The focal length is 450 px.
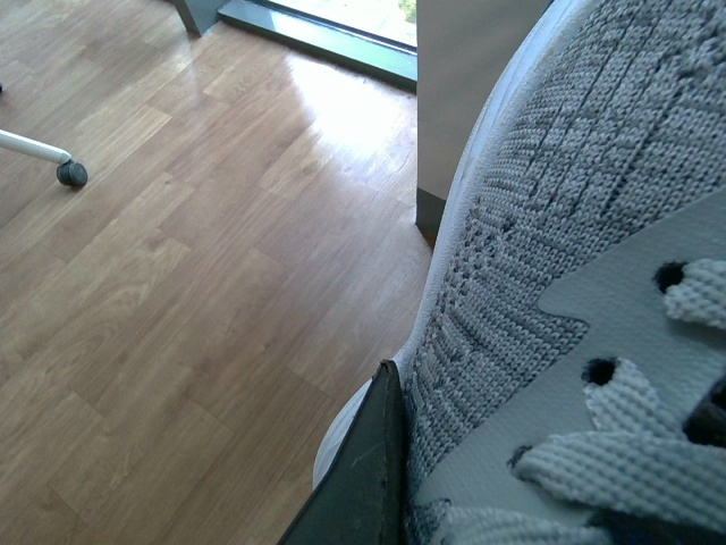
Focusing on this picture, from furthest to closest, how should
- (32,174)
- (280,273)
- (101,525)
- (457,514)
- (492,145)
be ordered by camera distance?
(32,174) > (280,273) > (101,525) > (492,145) > (457,514)

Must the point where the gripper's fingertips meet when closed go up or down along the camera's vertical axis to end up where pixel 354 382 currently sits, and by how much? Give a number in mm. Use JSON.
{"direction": "down", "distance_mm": 144}

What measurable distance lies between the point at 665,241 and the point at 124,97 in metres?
1.336

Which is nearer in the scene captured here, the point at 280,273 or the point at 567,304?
the point at 567,304

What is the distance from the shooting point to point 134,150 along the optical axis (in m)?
1.040

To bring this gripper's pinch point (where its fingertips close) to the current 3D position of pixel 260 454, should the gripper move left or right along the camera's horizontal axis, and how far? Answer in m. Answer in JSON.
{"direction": "left", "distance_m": 0.164}

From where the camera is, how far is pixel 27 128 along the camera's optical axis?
1.116 meters

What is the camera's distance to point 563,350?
0.205 feet

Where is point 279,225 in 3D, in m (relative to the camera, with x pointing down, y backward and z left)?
(-0.104, -0.894, 0.163)

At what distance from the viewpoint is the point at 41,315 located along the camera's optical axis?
33.60 inches

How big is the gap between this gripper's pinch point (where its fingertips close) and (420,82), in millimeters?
545

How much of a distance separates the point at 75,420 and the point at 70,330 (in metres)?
0.174

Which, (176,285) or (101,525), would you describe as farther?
(176,285)

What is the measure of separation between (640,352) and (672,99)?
36mm

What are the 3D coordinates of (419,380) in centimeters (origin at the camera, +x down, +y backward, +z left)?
(1.9, -8.4, -1.0)

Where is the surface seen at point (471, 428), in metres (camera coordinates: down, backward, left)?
(0.023, -0.068, -0.016)

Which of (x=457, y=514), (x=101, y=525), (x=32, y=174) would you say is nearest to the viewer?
(x=457, y=514)

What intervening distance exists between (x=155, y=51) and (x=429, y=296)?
4.603 feet

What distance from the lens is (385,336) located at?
0.757 meters

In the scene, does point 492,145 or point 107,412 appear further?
point 107,412

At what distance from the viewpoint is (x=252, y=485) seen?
66.6 centimetres

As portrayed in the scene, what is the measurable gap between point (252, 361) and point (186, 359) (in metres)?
0.119

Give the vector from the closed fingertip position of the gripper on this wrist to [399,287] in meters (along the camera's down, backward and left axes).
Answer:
(-0.005, -0.698, -0.057)

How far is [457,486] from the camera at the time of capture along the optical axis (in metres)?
0.064

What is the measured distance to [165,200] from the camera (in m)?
0.957

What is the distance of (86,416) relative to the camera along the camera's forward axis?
29.35 inches

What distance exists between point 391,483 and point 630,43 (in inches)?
3.00
